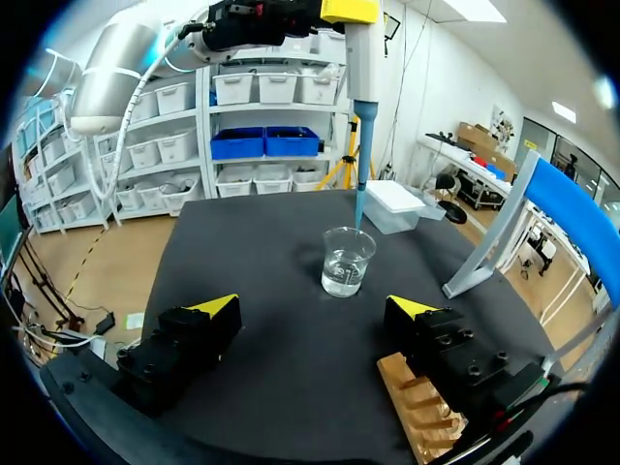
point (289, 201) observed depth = 0.487 m
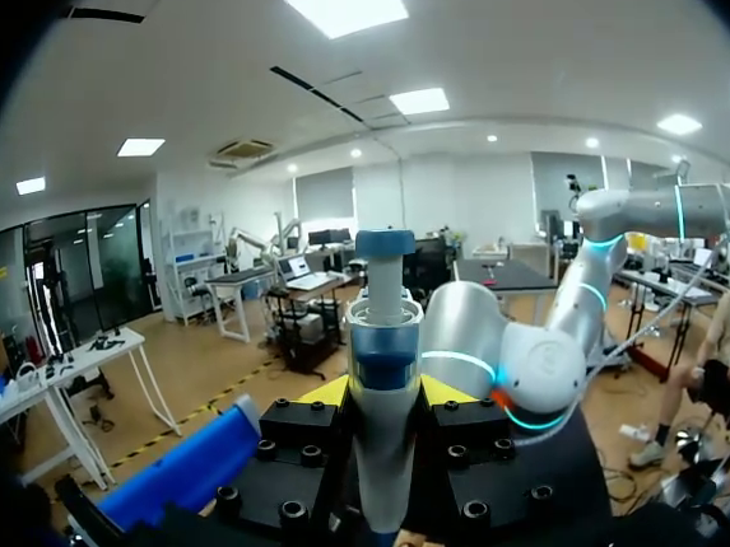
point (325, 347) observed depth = 2.702 m
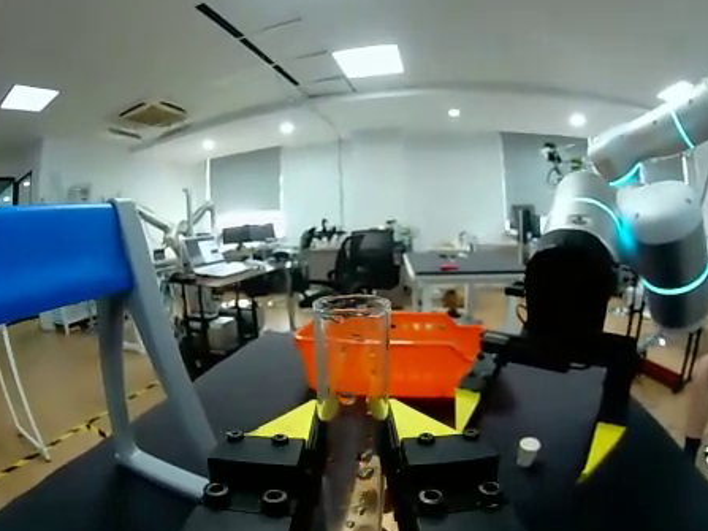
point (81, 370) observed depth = 2.033 m
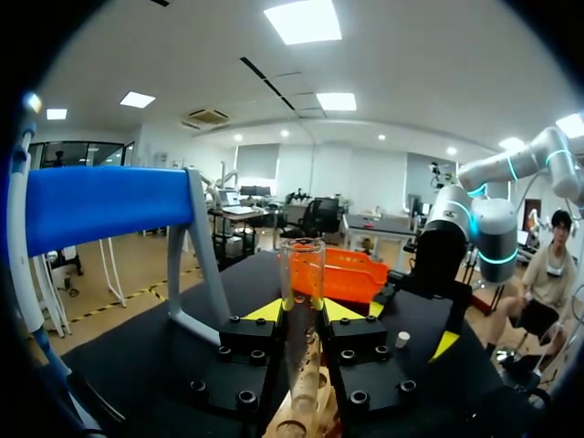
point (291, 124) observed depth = 3.749 m
